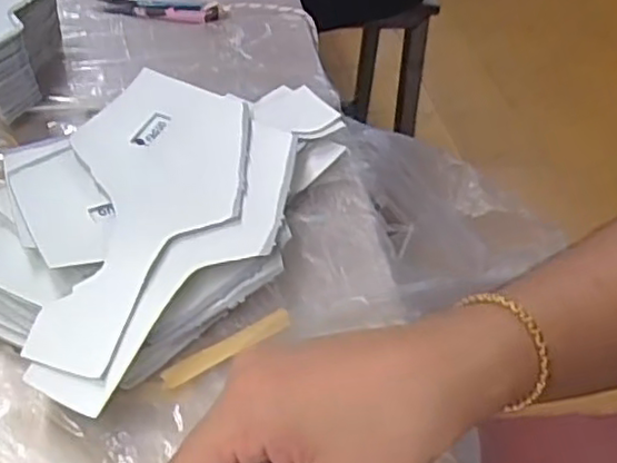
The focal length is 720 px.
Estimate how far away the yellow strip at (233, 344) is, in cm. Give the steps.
Edge pixels: (161, 383), (289, 314)
Real size: about 7.0 cm
Size in the image = sqrt((289 - 161)^2 + (383 - 314)^2) = 145 px
Depth = focal length * real size / size in the image = 720 * 7.0 / 145 = 34.8 cm
